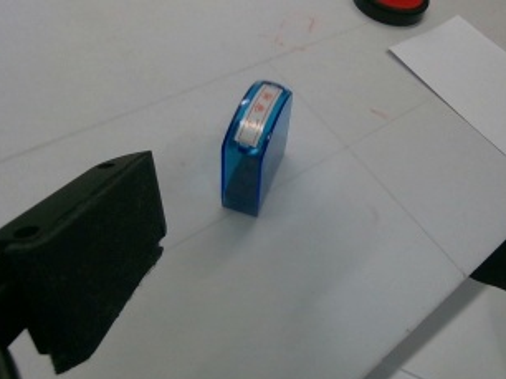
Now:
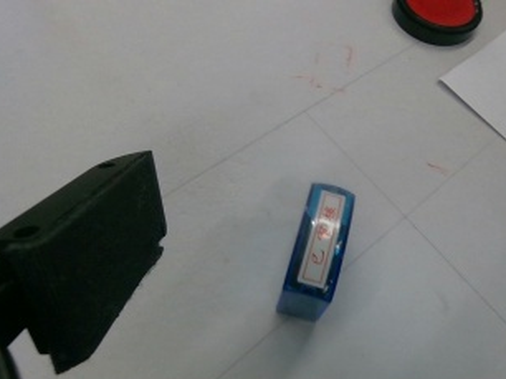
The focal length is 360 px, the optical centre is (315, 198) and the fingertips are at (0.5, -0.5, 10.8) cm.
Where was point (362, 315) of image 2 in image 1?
[300, 216]
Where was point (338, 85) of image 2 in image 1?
[298, 45]
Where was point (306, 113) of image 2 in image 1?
[268, 62]
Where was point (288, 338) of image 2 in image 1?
[231, 227]
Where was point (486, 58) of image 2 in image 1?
[431, 38]
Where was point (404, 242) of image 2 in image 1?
[343, 165]
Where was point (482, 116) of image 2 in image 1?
[423, 80]
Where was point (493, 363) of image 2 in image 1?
[414, 265]
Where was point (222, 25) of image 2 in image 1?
out of view
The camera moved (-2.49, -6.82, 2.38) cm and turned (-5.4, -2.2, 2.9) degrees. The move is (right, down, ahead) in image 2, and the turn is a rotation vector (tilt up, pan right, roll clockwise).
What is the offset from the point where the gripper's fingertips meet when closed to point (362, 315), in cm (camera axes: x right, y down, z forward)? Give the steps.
Same point in image 1: (300, 216)
Lens distortion: small
With the camera's turn undone = (300, 216) rotated by (5.4, 2.2, -2.9) degrees = (314, 182)
Disparity in y = 182 - 315 = -133 px
Pixels from centre = 182 - 198 = -16 px
Depth = (focal length × move down - pixels from centre × move ahead) / disparity = (360 × (-6.82) - (-16) × 2.38) / (-133) = (-2455.2 - (-38.08)) / (-133) = -2417.12 / (-133) = 18.2 cm
Right of the camera = (x - centre x) × depth / focal length = (362 - 315) × 18.2 / 360 = 2.4 cm
Down from the camera = (y - centre y) × depth / focal length = (315 - 198) × 18.2 / 360 = 5.9 cm
Offset = (right, down, depth) - fingertips = (2.4, 5.9, 18.2) - (0.5, -0.5, 10.8) = (1.9, 6.4, 7.4) cm
Between the fingers? no
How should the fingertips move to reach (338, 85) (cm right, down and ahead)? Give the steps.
Same point in image 1: (298, 45)
Lens distortion: small
With the camera's turn undone = (298, 45) rotated by (5.4, 2.2, -2.9) degrees = (302, 4)
Disparity in y = 4 - 85 = -81 px
Pixels from centre = 4 - 198 = -194 px
Depth = (focal length × move down - pixels from centre × move ahead) / disparity = (360 × (-6.82) - (-194) × 2.38) / (-81) = (-2455.2 - (-461.72)) / (-81) = -1993.48 / (-81) = 24.6 cm
Right of the camera = (x - centre x) × depth / focal length = (338 - 315) × 24.6 / 360 = 1.6 cm
Down from the camera = (y - centre y) × depth / focal length = (85 - 198) × 24.6 / 360 = -7.7 cm
Offset = (right, down, depth) - fingertips = (1.6, -7.7, 24.6) - (0.5, -0.5, 10.8) = (1.1, -7.2, 13.8) cm
Between the fingers? no
